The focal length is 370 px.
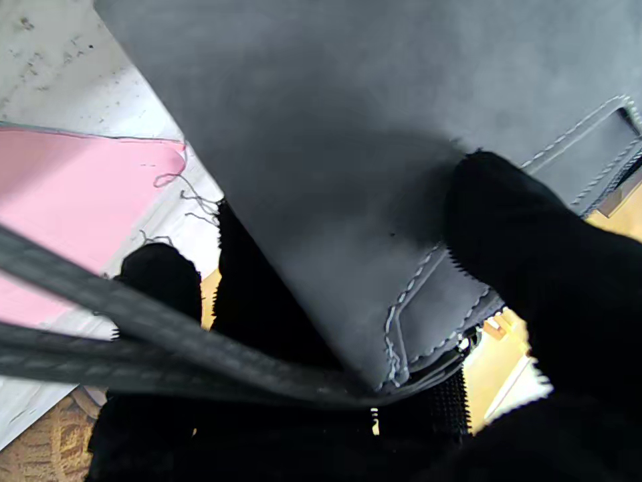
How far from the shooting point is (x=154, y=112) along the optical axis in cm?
18.4

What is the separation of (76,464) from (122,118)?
1.462 ft

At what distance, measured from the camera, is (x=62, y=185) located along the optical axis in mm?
175

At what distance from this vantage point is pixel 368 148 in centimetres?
10.5

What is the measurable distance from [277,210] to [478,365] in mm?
500

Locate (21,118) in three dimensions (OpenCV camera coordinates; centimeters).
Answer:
(-11.1, -4.5, 13.4)

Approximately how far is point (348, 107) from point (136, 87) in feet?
0.367

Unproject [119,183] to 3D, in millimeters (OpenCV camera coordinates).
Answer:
(-114, -32, 207)

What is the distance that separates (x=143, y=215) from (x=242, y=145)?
18.5 cm

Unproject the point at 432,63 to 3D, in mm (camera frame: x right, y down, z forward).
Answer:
(34, -55, 112)

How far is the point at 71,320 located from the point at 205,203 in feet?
0.472

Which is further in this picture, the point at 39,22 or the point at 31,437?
the point at 31,437

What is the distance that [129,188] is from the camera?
0.218 meters

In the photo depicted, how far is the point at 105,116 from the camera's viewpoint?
16.3 centimetres

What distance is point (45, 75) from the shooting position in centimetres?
12.9

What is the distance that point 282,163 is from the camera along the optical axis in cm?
10.0

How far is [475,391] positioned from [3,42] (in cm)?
55.6

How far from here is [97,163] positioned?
0.181 metres

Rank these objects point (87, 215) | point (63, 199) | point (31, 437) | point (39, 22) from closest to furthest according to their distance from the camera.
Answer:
point (39, 22) → point (63, 199) → point (87, 215) → point (31, 437)

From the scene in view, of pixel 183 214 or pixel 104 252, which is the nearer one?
pixel 104 252

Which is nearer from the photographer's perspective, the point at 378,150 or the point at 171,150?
the point at 378,150

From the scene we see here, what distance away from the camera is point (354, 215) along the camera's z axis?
0.337 ft

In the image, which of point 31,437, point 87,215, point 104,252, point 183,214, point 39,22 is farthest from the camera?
point 31,437
